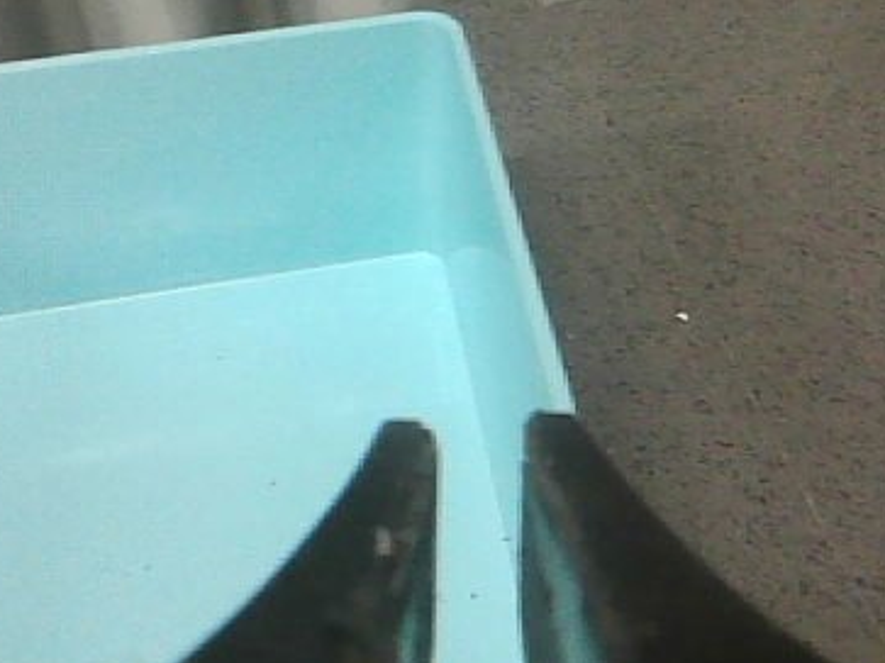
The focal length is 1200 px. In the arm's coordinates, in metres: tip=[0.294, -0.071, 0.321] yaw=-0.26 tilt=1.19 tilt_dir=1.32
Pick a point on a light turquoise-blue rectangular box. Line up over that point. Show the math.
Light turquoise-blue rectangular box: pixel (57, 335)
Going straight down, the gripper lands at: (468, 561)
Error right in the image ≈ -0.141 m
Error up in the image ≈ 0.218 m
Image right, in the arm's axes = (cos(yaw), sin(yaw)) = (cos(-0.26), sin(-0.26)) = (0.966, -0.257)
Image up, in the arm's axes = (-sin(yaw), cos(yaw)) = (0.257, 0.966)
Move = error right × image right + error up × image up = -0.141 × (0.966, -0.257) + 0.218 × (0.257, 0.966) = (-0.080, 0.247) m
New position = tip + move = (0.294, -0.071) + (-0.080, 0.247) = (0.214, 0.176) m
Length of the move = √((-0.080)² + 0.247²) = 0.260 m
Lined up already (within 0.02 m)? 0.260 ≥ 0.02, so no
